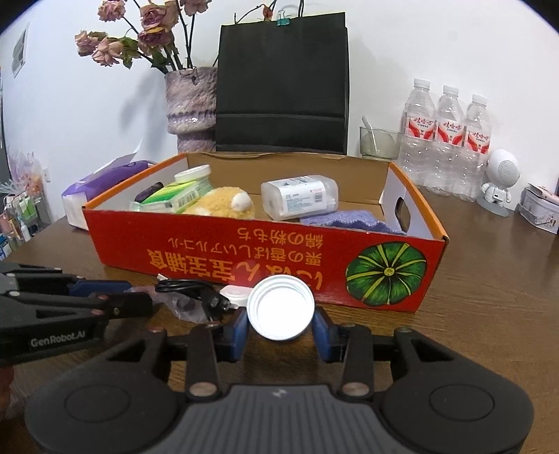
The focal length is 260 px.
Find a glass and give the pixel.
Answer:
(378,144)

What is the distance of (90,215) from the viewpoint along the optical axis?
0.670ft

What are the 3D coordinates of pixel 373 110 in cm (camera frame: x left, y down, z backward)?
(-19.0, -29.1, -45.5)

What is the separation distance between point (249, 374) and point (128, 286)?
0.397 feet

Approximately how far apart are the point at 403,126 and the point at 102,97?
0.943m

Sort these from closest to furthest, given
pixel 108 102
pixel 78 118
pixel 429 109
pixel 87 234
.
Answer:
pixel 87 234, pixel 429 109, pixel 108 102, pixel 78 118

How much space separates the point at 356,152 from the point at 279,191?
1.008 ft

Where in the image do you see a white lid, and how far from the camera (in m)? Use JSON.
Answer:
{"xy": [281, 306], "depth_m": 0.143}

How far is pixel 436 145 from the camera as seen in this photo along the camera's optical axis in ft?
1.311

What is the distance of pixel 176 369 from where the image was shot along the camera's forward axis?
14.2cm

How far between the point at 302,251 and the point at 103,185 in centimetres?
31.1

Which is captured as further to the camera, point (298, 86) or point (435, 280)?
point (298, 86)

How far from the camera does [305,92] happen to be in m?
0.385

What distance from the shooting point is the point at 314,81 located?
14.52 inches

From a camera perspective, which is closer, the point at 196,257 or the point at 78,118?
the point at 196,257

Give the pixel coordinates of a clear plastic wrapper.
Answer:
[184, 306]

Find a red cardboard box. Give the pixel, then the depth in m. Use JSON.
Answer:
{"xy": [195, 255], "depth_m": 0.200}

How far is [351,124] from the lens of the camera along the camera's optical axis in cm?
48.5

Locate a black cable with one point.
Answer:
(191, 288)

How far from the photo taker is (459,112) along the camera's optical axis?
1.167 ft

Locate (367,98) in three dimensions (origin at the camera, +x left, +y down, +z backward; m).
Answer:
(-0.177, -0.314, -0.446)

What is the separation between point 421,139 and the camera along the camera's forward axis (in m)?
0.404
